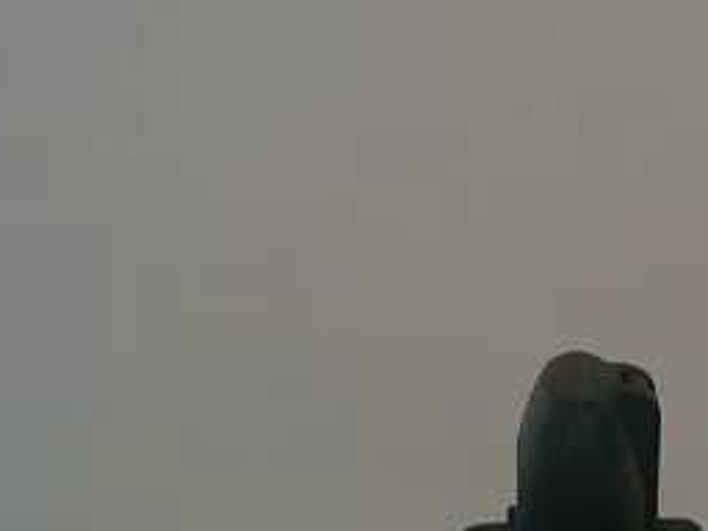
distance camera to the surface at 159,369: 56 cm
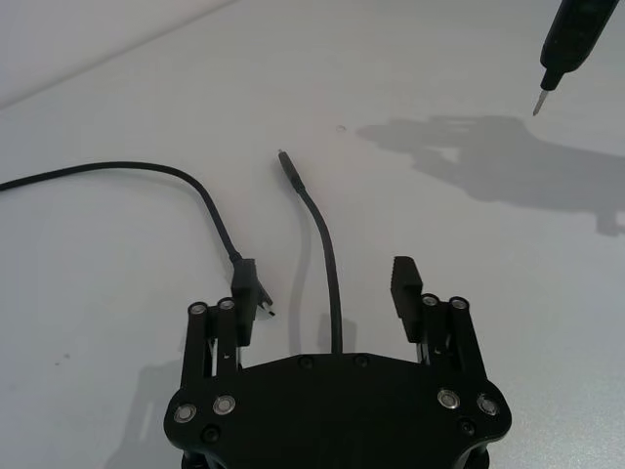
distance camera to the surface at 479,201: 25 cm
